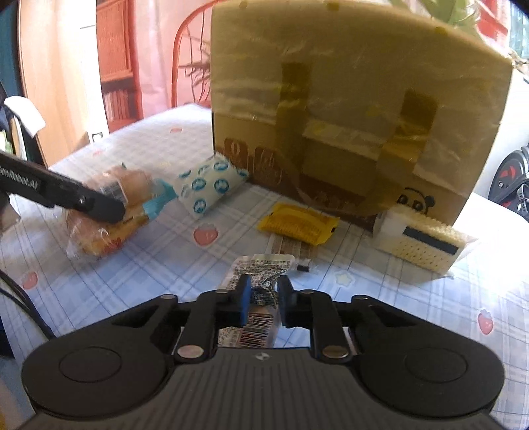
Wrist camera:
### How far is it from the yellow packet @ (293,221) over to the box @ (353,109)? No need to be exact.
116 millimeters

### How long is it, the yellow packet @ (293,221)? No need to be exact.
66 millimeters

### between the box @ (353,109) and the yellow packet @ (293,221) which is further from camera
the yellow packet

